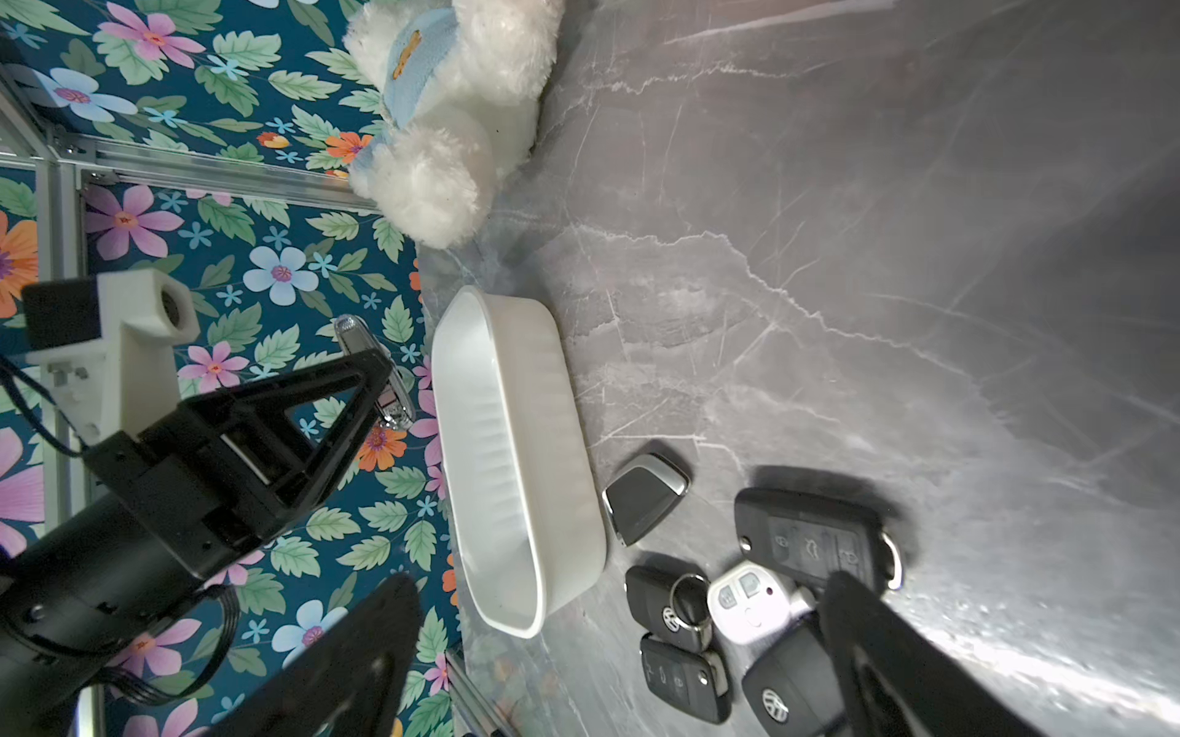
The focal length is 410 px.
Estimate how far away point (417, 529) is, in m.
0.70
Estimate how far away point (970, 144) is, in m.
0.14
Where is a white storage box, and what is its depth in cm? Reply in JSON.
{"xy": [530, 533], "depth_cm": 26.2}
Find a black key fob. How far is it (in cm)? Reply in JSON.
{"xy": [686, 677], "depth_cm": 23.3}
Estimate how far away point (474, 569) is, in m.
0.38
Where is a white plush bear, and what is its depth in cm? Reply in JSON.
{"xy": [428, 177], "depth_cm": 23.6}
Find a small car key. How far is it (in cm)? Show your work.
Pixel: (809, 535)
Endpoints: (814, 588), (822, 496)
Size in pixels = sqrt((822 - 814)^2 + (588 - 496)^2) = 92 px
Actual size ≈ 3.8 cm
Depth = focal length * actual size / size in pixels = 410 * 3.8 / 92 = 16.9 cm
